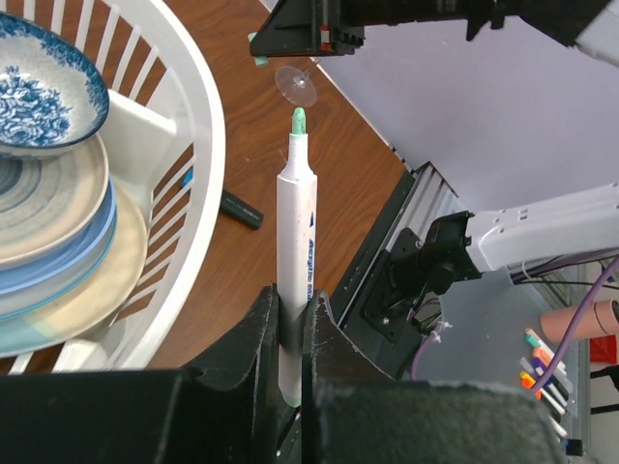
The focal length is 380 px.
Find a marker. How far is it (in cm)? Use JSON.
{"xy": [297, 181], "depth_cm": 11.2}
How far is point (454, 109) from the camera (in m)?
0.682
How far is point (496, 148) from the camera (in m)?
0.689
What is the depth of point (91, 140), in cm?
32.7
